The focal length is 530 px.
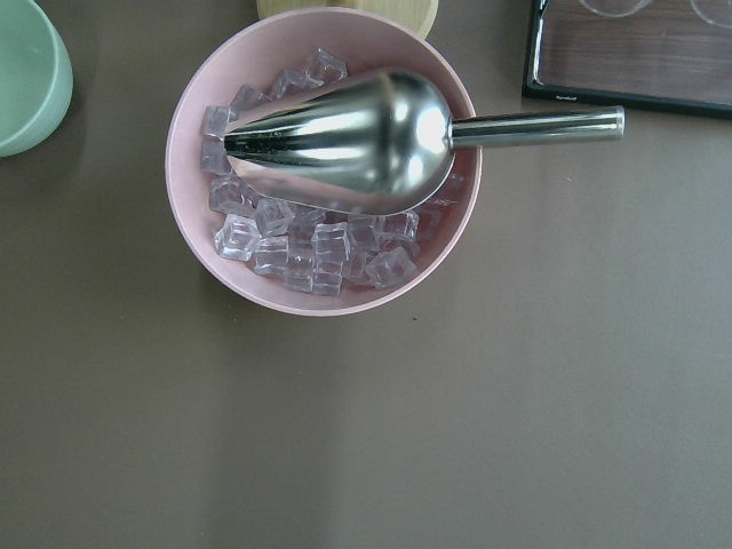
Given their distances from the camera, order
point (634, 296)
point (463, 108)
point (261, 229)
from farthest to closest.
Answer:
1. point (634, 296)
2. point (261, 229)
3. point (463, 108)

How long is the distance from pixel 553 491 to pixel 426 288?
0.176 metres

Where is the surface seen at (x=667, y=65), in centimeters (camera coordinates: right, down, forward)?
(23.5, -16.3, 41.4)

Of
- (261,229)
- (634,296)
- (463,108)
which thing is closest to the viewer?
(463,108)

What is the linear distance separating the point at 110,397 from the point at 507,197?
349 millimetres

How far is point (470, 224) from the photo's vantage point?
1.361 feet

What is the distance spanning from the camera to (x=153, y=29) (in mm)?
446

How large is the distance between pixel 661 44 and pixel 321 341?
356 mm

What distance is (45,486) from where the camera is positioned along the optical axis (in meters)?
0.411

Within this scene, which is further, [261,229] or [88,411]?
[88,411]

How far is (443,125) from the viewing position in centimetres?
30.8

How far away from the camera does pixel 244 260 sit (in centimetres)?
36.1

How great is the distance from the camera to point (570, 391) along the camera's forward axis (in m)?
0.398

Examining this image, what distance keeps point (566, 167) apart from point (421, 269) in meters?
0.171

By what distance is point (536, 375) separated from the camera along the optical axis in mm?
400

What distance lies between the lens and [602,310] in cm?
40.2

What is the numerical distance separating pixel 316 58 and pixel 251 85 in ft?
0.162

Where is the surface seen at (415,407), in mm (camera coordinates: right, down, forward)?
(37, 103, 402)

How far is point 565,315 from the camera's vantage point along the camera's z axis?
1.324 ft

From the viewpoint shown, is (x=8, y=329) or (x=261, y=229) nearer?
(x=261, y=229)

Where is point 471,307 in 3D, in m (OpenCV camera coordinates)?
(0.080, 0.026, 0.408)

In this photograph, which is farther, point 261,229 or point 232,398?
point 232,398

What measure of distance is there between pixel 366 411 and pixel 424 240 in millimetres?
142
